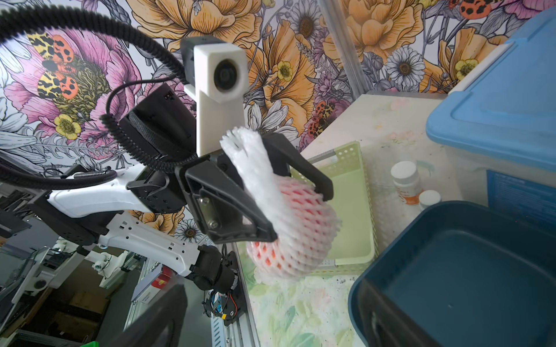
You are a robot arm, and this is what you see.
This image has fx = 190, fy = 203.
**Question:** Along the gripper's pointing direction, would the netted apple at pixel (300, 234) lie beyond a 0.071 m advance? (Y/N)
**Answer:** N.

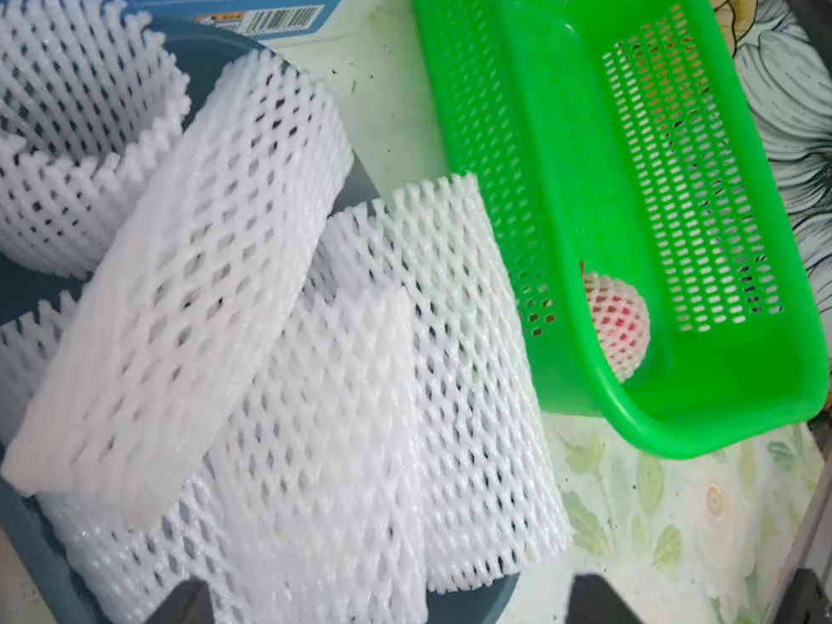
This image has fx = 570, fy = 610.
**Question:** Along the gripper's pointing direction, would the green basket at pixel (726, 415) lie beyond a 0.083 m advance? (Y/N)
**Answer:** Y.

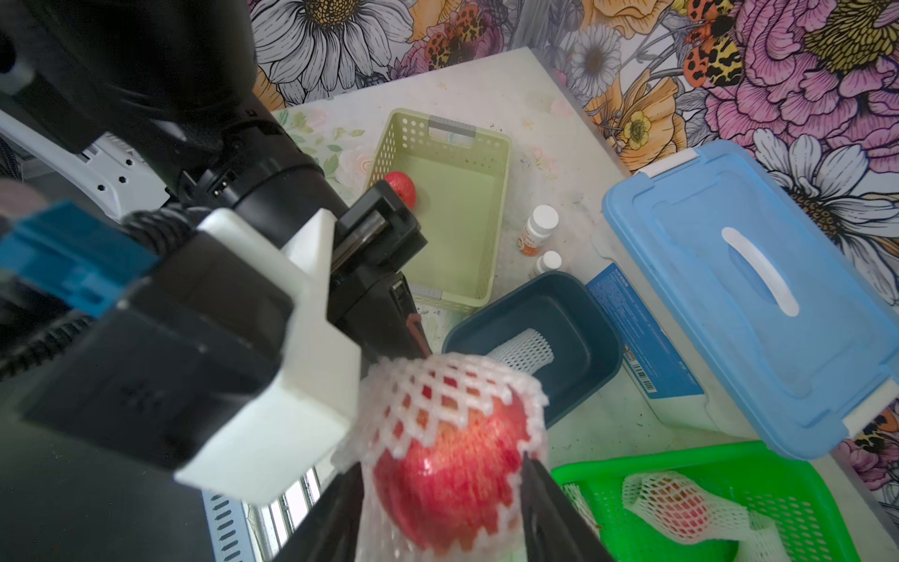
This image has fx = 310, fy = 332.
**Question:** Along the gripper's pointing direction, would the netted apple at pixel (676, 505) lie beyond a 0.43 m advance? (Y/N)
**Answer:** N.

